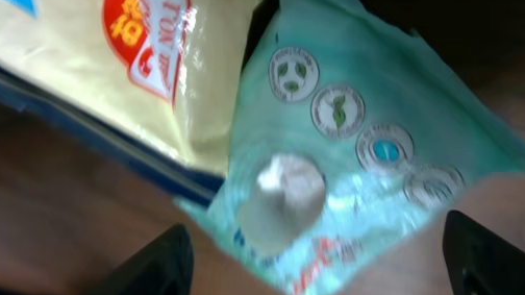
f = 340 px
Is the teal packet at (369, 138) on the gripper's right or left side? right
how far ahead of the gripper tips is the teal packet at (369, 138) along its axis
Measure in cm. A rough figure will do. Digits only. 1
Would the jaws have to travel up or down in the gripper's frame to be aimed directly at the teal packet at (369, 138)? up
